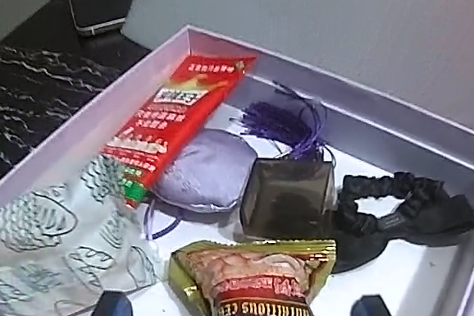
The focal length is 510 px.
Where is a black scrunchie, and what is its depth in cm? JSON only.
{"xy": [398, 207], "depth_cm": 28.3}
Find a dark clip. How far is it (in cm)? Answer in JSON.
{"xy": [437, 217], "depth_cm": 27.1}
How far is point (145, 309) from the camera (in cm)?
25.4
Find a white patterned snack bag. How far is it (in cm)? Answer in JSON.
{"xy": [61, 252], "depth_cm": 20.5}
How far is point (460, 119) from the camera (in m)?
0.274
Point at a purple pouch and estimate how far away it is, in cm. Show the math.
Position in the image: (201, 170)
Edges: (172, 163), (244, 190)
Size in the image = sqrt((244 - 172)^2 + (190 - 163)^2) = 77 px
Physical size: about 4.1 cm
Distance = focal length * physical size / size in the image = 510 * 4.1 / 77 = 27.2 cm
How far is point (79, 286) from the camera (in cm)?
21.9
